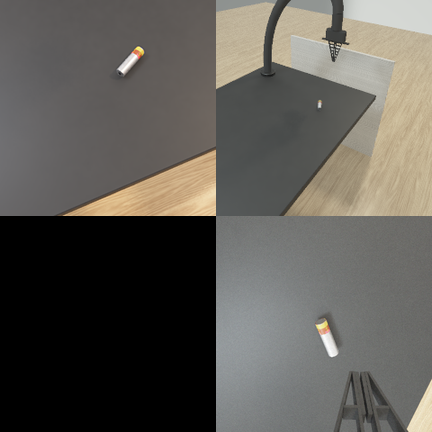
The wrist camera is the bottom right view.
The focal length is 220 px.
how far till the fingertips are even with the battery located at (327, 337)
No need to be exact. That'd be 0.19 m.
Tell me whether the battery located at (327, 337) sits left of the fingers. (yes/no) Yes.
